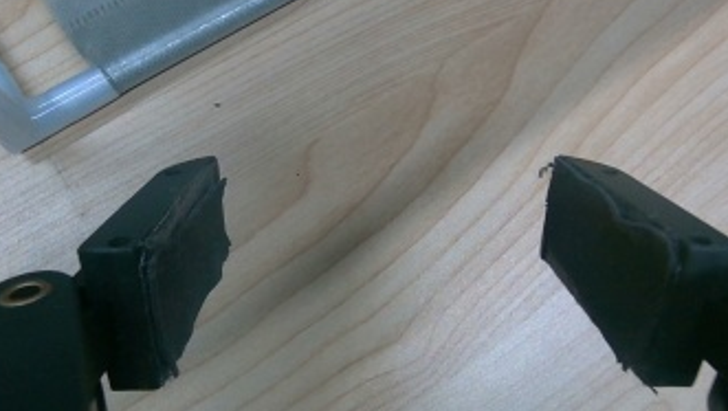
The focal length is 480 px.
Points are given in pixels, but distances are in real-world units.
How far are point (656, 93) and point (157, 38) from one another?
0.176m

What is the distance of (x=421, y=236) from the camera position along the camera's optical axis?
6.08 inches

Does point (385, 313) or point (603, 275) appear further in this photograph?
point (385, 313)

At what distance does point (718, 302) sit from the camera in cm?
7.3

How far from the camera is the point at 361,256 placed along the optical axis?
15.1 cm

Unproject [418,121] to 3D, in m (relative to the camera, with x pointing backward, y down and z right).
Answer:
(-0.162, -0.028, 0.019)

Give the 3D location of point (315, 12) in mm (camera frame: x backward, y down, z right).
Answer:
(-166, -68, -17)

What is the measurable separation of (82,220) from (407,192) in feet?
0.332

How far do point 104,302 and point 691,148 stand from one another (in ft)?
0.626

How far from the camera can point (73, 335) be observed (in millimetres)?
62

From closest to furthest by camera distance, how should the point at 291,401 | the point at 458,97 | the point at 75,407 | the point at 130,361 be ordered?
the point at 75,407, the point at 130,361, the point at 291,401, the point at 458,97

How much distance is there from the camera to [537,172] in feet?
0.538

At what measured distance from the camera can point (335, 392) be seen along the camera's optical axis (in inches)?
5.58

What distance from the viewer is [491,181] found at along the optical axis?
0.529 ft

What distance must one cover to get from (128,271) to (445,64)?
0.130 metres

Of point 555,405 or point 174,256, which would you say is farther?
point 555,405

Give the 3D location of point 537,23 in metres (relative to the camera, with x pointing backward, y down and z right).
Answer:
(-0.176, -0.068, 0.064)

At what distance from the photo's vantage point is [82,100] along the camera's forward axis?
0.142 meters

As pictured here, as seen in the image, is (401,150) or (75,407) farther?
(401,150)

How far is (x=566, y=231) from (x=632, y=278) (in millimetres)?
22

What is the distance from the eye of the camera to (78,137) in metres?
0.147

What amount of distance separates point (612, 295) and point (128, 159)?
0.137 m

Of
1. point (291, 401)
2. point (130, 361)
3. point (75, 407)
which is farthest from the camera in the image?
point (291, 401)
